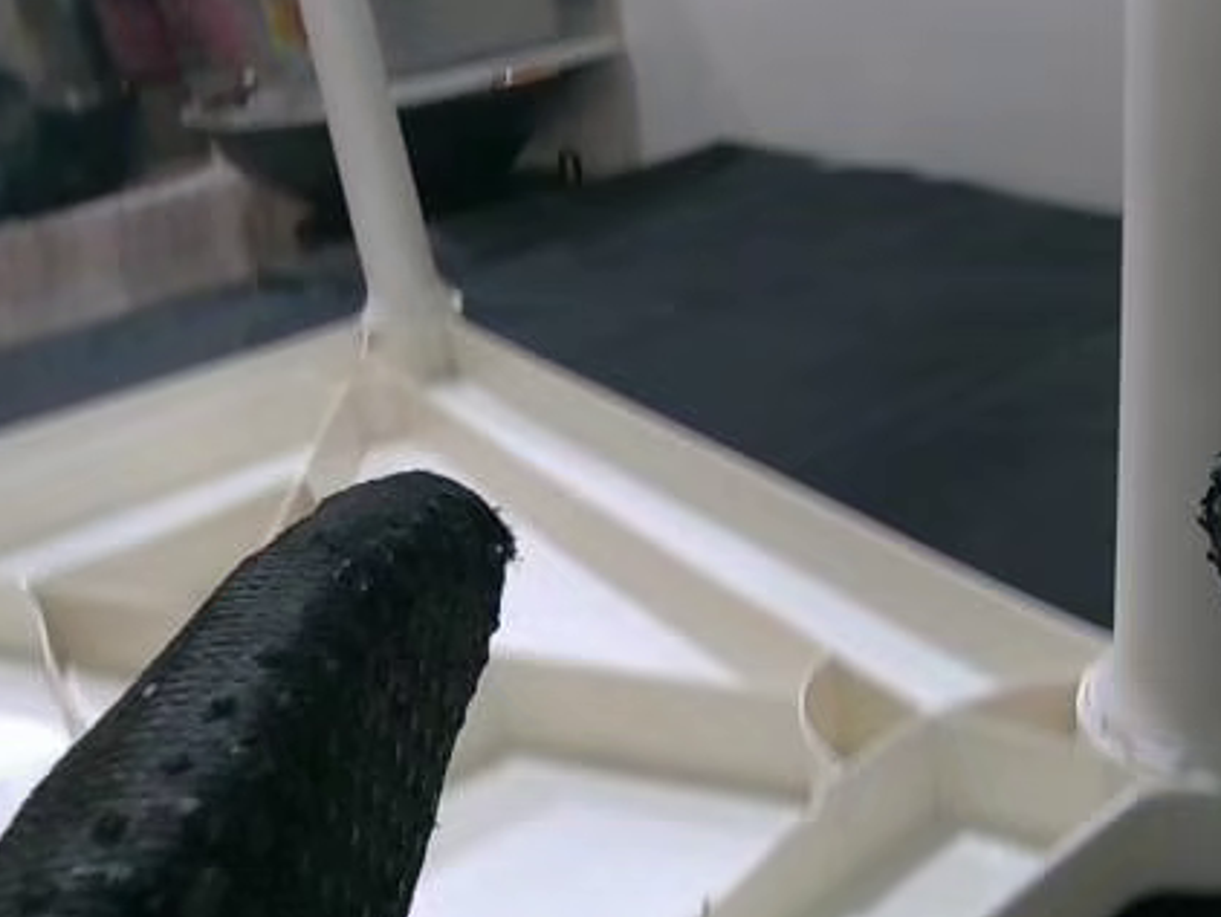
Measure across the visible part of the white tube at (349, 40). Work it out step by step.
Physical span: about 3.3 cm
Edges: (310, 49), (378, 34)
Span in the image = sqrt((378 - 310)^2 + (49 - 34)^2) = 70 px
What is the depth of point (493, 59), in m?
1.076
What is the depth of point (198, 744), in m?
0.062
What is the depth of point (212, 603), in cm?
7.6
